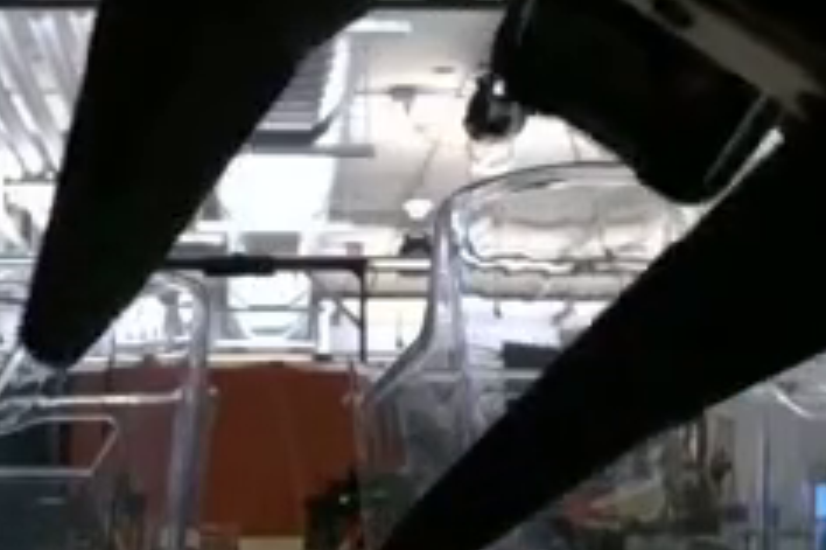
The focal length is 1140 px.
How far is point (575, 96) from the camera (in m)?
0.203
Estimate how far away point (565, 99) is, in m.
0.206
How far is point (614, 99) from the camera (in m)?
0.197
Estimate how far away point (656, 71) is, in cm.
18.6
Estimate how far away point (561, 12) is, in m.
0.190
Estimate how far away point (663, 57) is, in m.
0.183
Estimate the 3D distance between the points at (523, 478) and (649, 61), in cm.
10.2
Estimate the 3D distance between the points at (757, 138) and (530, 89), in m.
0.043
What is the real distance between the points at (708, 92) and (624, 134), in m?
0.021
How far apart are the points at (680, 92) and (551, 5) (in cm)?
2.6
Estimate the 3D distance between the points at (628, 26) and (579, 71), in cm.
1.5
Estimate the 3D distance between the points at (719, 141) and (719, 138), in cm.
0.1
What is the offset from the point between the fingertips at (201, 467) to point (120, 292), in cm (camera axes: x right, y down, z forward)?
-1.1, -2.2, 0.9
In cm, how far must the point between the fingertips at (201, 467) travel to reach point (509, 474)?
3.8
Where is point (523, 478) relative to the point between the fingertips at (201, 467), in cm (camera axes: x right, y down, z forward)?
3.3, 0.0, -2.1
